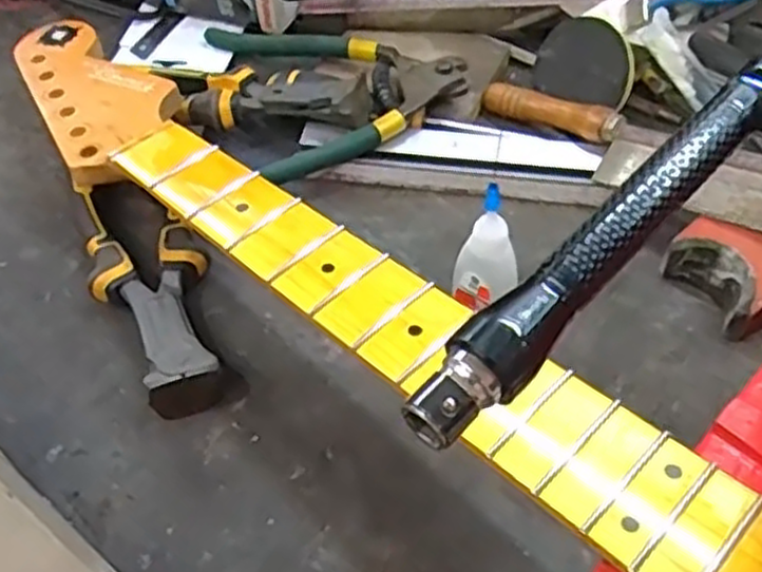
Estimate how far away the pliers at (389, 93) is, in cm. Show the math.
Edge pixels: (214, 46), (464, 61)
Physical span parallel to the image plane ≈ 16.9 cm
Span in pixels = √((464 - 214)² + (61 - 46)²) = 250 px
Focal length ≈ 800 px
Depth = focal length × physical span / span in pixels = 800 × 16.9 / 250 = 54.1 cm
